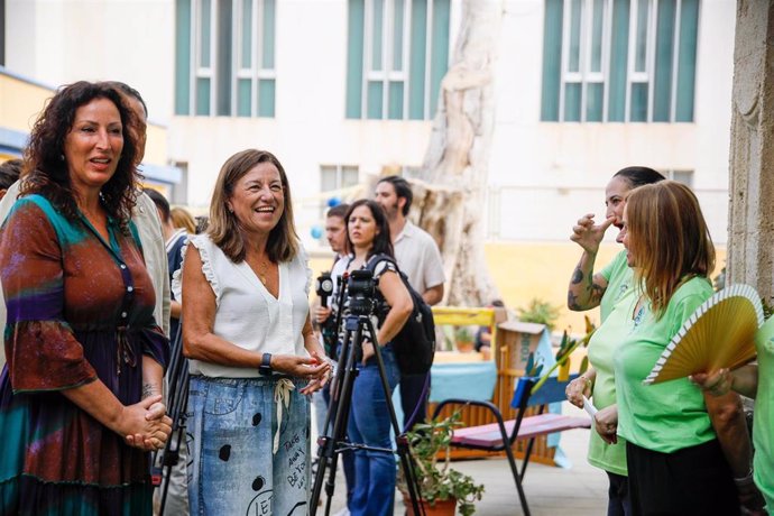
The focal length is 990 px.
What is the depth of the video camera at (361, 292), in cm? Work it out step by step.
Edge pixels: (361, 270), (361, 315)
Real size ≈ 21.2 cm
Apparent size = 315 − 270 = 45 px
Depth = focal length × real size ÷ apparent size = 990 × 21.2 ÷ 45 = 466.4 cm
